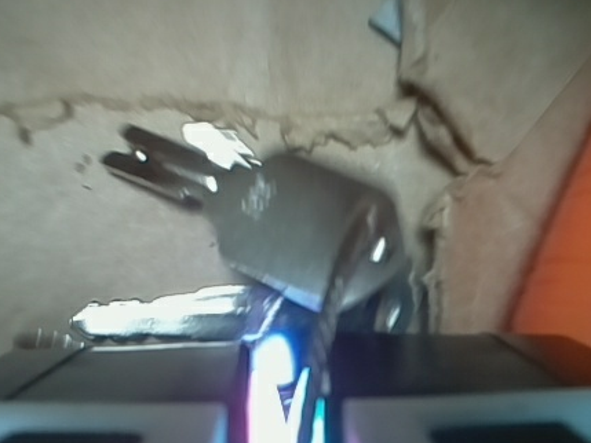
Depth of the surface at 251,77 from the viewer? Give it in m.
Estimated at 0.083m.
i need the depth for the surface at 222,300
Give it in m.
Maybe 0.077m.
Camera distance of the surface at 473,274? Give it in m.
Around 0.083m.
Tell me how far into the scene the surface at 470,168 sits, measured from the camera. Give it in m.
Depth: 0.086m.
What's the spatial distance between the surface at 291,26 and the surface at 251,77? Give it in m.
Estimated: 0.013m.
